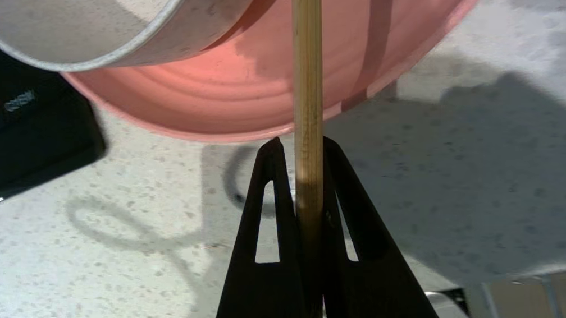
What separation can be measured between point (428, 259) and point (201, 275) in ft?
0.340

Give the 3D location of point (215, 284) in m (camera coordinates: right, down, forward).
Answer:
(-0.033, 0.061, 0.172)

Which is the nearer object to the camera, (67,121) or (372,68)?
(372,68)

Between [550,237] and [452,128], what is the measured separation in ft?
0.162

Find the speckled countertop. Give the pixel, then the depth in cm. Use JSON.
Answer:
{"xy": [54, 265], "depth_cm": 20.6}

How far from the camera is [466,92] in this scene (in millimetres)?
124

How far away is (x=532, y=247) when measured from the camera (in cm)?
12.6

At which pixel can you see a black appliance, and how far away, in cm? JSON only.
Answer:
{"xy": [26, 130], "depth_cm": 18.5}

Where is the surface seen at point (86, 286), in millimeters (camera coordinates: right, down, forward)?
(-114, 74, 201)

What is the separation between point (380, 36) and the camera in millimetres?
125

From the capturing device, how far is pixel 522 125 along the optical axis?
12.1cm

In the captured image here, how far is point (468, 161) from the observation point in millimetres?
128

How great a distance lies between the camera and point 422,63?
0.418ft

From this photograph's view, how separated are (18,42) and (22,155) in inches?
3.78

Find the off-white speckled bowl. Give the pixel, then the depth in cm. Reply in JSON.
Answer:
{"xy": [82, 13], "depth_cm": 15.0}

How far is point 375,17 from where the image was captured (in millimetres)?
125

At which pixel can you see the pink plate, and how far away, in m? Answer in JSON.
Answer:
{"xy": [250, 97], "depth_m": 0.143}

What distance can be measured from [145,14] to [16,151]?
109mm

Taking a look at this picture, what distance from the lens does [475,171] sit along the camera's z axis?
0.128 metres
